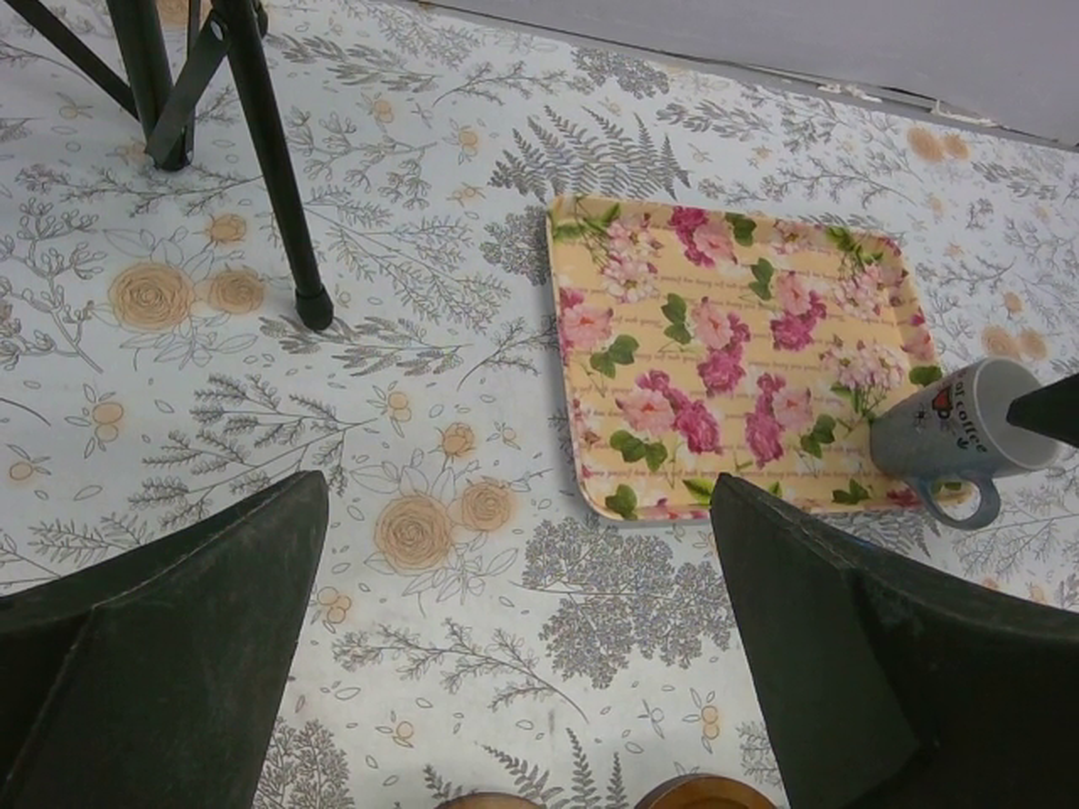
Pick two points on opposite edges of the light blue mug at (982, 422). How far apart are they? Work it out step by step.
Real size: about 9.5 cm
Edge pixels: (914, 490), (1031, 374)
Size in the image = sqrt((1031 - 914)^2 + (490 - 374)^2) = 165 px
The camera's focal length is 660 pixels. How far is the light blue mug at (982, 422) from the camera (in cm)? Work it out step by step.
Distance from the camera = focal length * real size / size in the image = 660 * 9.5 / 165 = 38.0 cm
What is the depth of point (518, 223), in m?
0.426
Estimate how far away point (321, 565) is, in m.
0.321
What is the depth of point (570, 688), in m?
0.337
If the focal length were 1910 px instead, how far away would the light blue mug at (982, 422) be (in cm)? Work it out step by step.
Distance from the camera = focal length * real size / size in the image = 1910 * 9.5 / 165 = 110.0 cm
